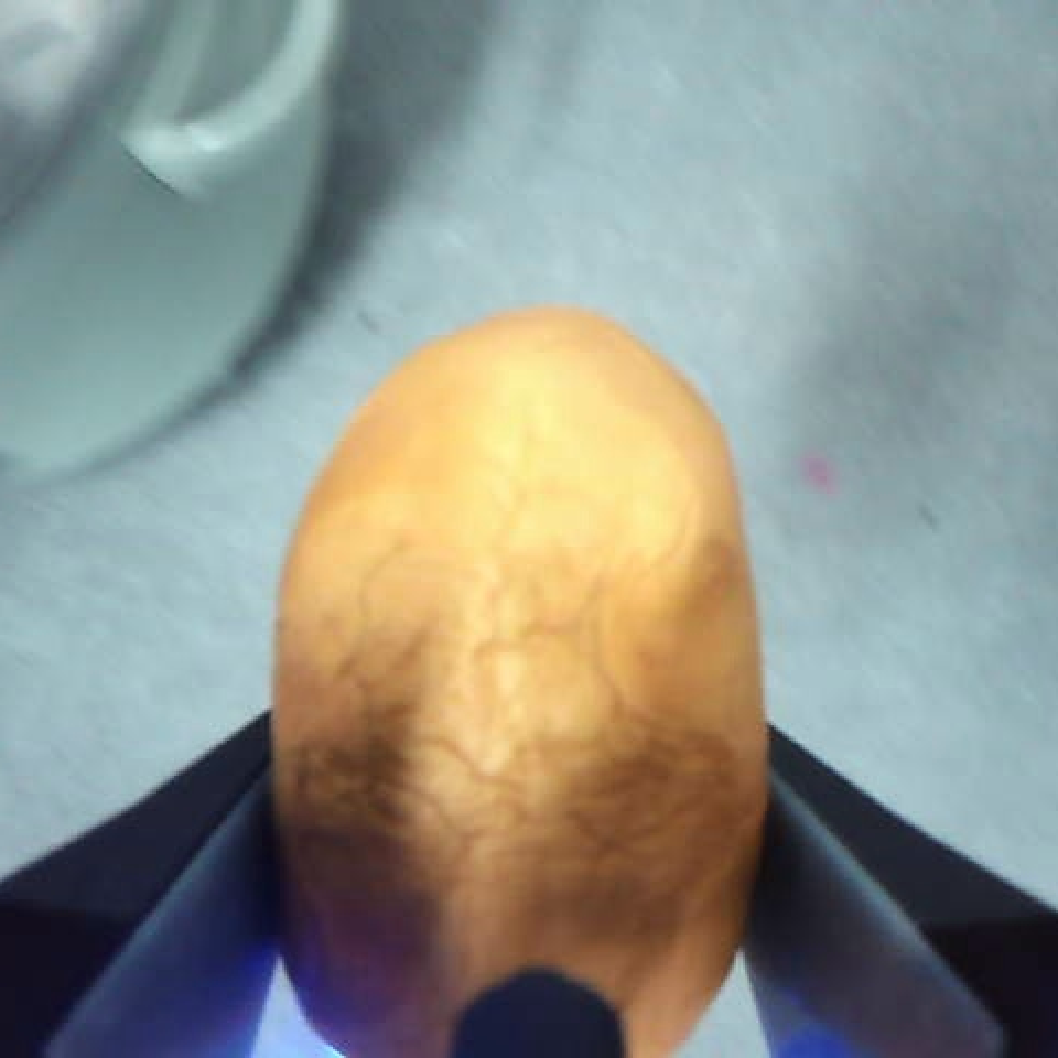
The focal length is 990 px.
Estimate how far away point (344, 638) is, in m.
0.09
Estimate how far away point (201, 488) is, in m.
0.35
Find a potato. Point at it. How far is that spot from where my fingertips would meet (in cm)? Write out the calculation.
Where the fingertips would meet: at (525, 717), depth ≈ 13.4 cm
Potato: at (523, 684), depth ≈ 8.1 cm
Ahead = object depth - fingertip depth = 8.1 - 13.4 = -5.3 cm
Right of the fingertips ≈ 0.0 cm
Down from the fingertips ≈ -1.3 cm
Straight-line distance = sqrt(ahead^2 + right^2 + down^2) = sqrt((-5.3)^2 + 0.0^2 + (-1.3)^2) = 5.5 cm
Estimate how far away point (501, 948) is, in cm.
8.1
